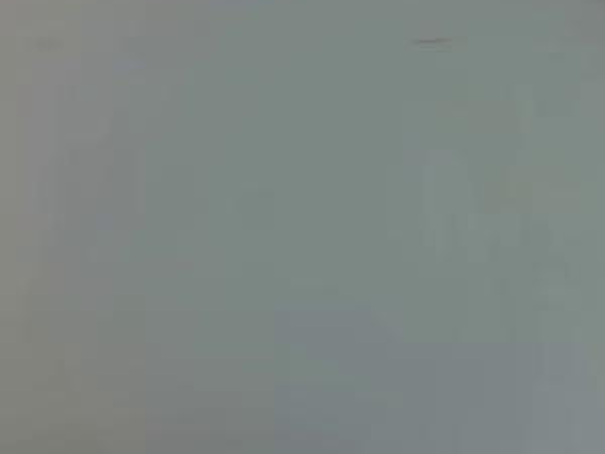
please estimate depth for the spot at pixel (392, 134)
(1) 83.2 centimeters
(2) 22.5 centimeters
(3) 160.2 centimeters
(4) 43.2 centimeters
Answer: (4)
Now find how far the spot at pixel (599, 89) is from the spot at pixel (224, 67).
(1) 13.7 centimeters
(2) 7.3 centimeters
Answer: (1)
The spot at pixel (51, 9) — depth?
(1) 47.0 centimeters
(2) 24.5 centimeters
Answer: (1)
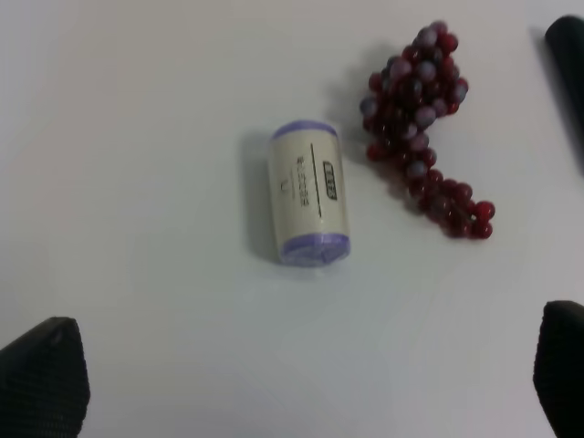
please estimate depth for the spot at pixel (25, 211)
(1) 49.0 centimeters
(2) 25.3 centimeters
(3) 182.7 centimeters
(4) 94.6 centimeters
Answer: (1)
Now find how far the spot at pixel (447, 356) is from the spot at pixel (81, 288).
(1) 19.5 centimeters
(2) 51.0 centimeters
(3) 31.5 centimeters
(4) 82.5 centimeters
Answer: (3)
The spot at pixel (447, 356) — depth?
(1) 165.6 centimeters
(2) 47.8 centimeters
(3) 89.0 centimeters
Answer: (2)
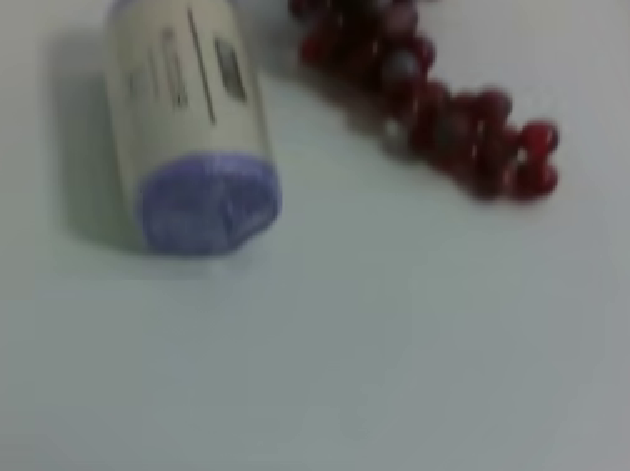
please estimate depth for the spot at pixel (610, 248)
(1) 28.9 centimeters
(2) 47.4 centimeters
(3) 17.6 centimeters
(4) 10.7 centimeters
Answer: (2)
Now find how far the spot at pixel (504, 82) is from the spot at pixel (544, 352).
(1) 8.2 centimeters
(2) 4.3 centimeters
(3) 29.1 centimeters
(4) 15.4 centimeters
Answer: (4)
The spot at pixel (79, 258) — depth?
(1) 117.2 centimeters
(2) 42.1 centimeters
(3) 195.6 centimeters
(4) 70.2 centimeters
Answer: (2)
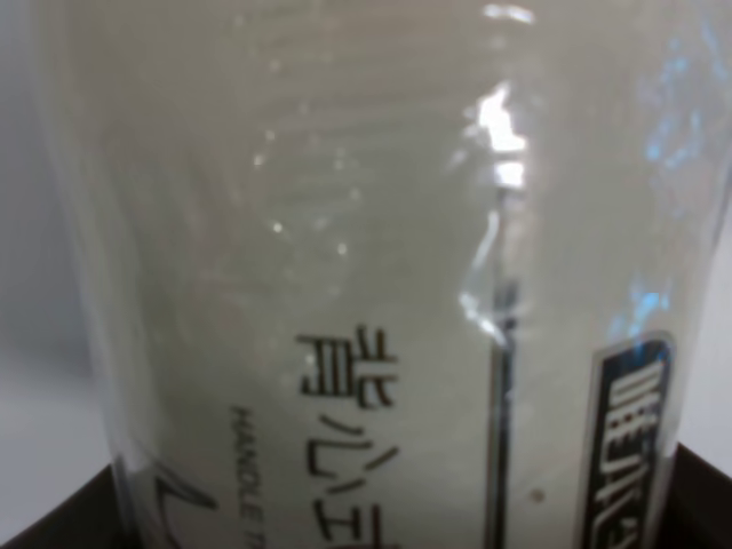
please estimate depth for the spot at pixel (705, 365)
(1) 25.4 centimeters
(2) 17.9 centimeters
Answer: (2)
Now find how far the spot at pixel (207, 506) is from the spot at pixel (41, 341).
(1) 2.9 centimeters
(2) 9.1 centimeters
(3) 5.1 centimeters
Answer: (2)
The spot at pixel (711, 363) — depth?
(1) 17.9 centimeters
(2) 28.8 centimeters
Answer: (1)
